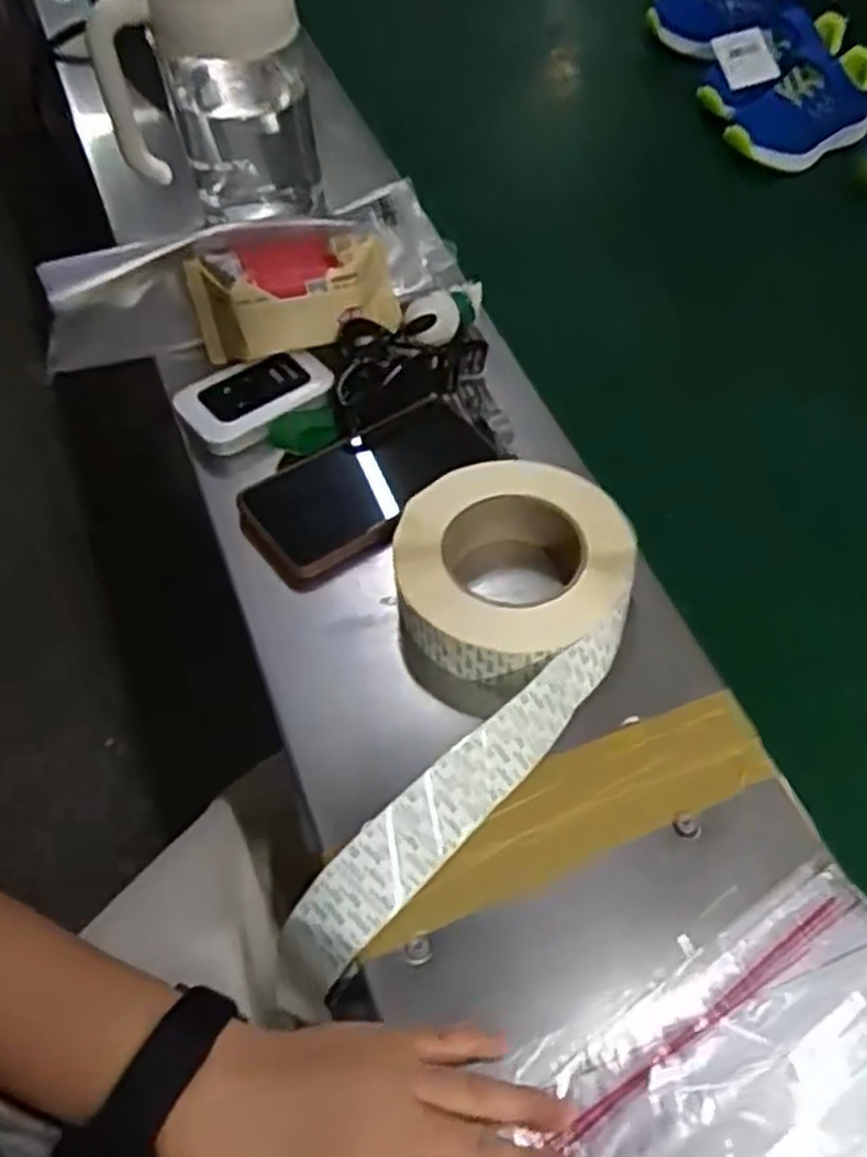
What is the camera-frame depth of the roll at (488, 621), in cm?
45.1
